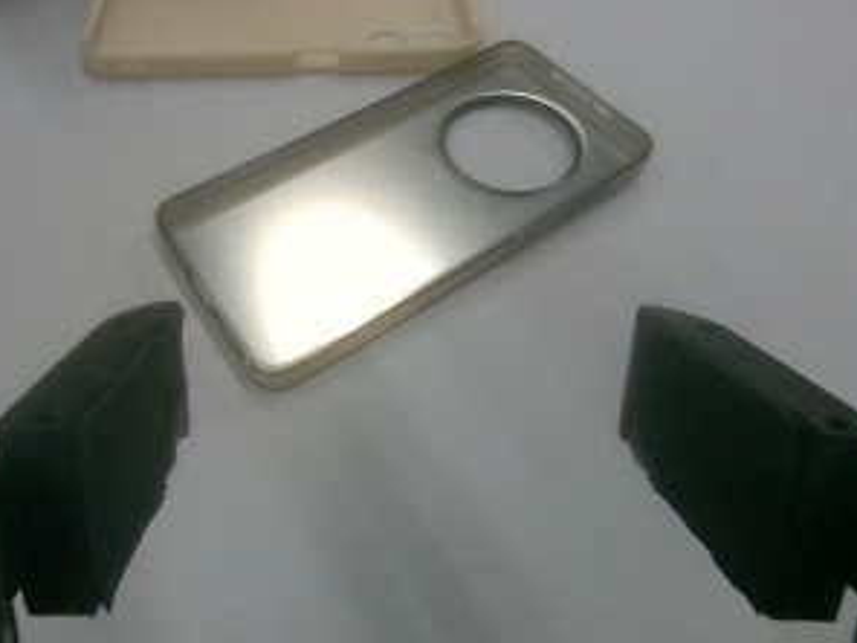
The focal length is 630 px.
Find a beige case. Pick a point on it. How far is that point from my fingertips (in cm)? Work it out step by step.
Where the fingertips would meet: at (399, 332), depth ≈ 11.2 cm
Beige case: at (204, 13), depth ≈ 28.3 cm
Ahead = object depth - fingertip depth = 28.3 - 11.2 = 17.1 cm
Right of the fingertips ≈ -7.4 cm
Down from the fingertips ≈ -13.4 cm
Distance = √(ahead² + right² + down²) = √(17.1² + (-7.4)² + (-13.4)²) = 23.0 cm
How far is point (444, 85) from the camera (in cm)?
26.0
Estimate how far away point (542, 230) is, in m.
0.218
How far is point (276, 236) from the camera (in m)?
0.216
